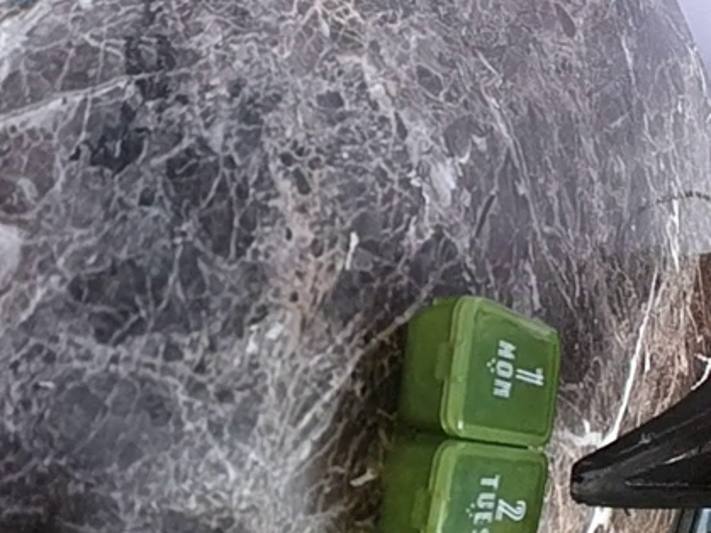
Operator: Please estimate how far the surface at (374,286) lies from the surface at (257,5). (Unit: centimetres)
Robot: 6.8 centimetres
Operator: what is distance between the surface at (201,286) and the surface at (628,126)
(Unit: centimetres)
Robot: 24.0 centimetres
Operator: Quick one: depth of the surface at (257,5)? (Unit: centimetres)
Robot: 11.8 centimetres
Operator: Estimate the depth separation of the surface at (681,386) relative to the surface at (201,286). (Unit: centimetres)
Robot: 17.8 centimetres
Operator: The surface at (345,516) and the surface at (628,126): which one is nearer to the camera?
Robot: The surface at (345,516)
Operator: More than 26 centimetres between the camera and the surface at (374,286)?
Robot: No
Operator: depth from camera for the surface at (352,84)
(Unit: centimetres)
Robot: 13.4 centimetres
